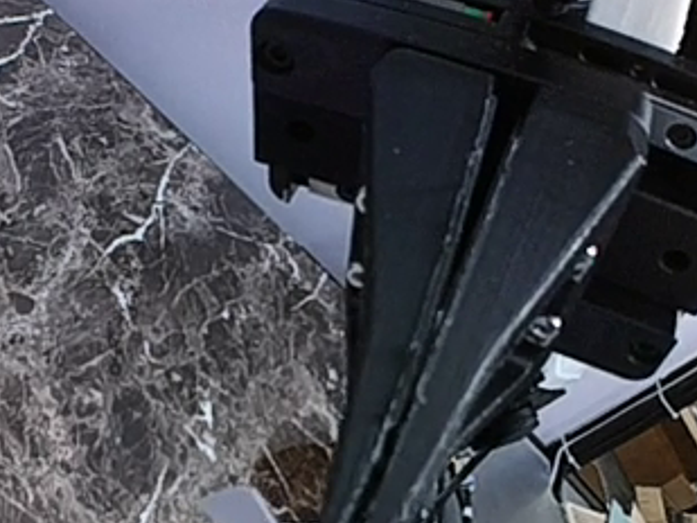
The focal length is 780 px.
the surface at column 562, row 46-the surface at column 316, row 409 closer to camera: the surface at column 562, row 46
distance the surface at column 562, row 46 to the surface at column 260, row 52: 55 millimetres
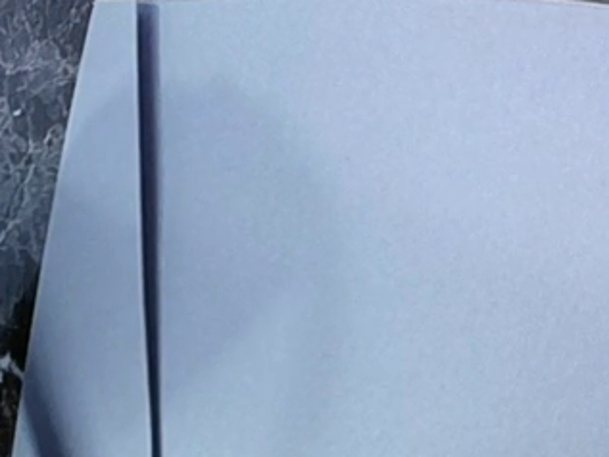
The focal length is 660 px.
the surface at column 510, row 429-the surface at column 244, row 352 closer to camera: the surface at column 510, row 429
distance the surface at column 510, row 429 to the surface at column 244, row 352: 39 millimetres
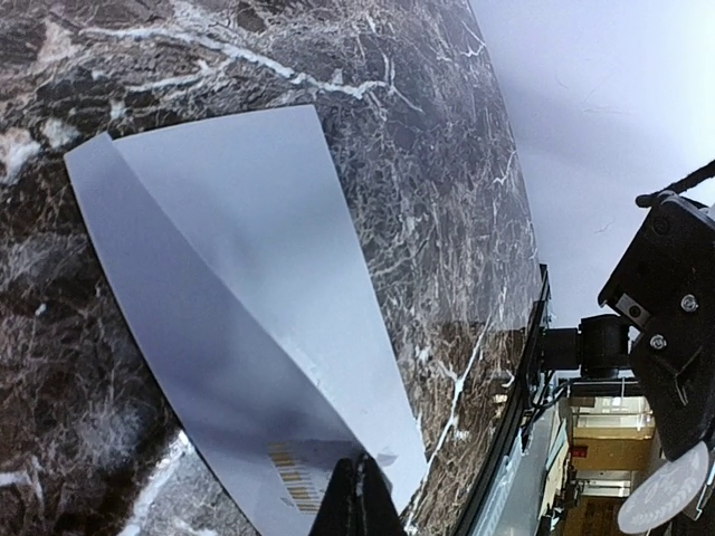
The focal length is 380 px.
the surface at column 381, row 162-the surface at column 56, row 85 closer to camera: the surface at column 56, row 85
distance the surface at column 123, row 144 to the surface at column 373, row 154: 137 millimetres
